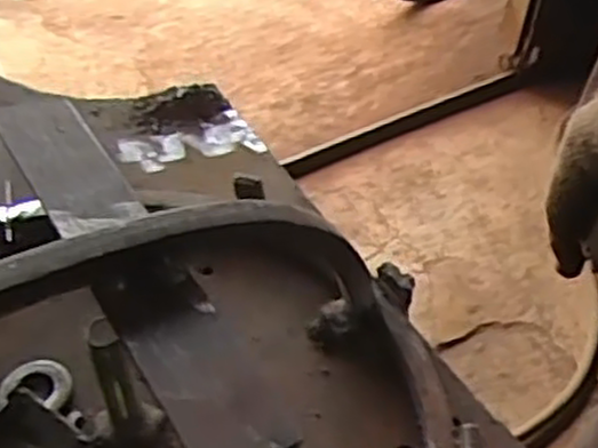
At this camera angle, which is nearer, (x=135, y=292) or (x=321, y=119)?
(x=135, y=292)

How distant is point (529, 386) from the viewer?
130.2cm

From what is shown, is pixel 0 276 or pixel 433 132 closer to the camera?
pixel 0 276

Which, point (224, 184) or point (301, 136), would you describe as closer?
point (224, 184)

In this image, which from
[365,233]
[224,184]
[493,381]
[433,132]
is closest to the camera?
[224,184]

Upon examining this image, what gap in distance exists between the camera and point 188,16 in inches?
79.06

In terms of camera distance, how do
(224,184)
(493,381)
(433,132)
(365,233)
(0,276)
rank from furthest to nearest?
(433,132) > (365,233) > (493,381) > (224,184) > (0,276)

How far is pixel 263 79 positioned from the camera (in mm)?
1753

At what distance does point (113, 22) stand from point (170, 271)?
1859 mm

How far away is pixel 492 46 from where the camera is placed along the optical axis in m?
1.89

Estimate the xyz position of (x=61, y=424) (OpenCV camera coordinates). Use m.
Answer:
(-0.078, 0.066, 0.299)

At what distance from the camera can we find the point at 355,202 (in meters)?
1.52

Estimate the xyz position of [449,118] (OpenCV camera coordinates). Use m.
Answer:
(0.294, -0.206, 1.684)

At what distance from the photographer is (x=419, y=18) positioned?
2.00 meters

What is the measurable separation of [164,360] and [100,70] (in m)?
1.65

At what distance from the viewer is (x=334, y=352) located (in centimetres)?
33.0

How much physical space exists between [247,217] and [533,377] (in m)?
1.15

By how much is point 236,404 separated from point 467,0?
1.97m

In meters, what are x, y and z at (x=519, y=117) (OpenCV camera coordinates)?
(0.445, -0.215, 1.737)

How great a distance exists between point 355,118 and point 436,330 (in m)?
0.48

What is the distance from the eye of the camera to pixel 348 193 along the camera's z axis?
5.033 ft

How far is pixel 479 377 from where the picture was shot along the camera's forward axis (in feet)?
4.28

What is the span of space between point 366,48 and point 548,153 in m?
0.46
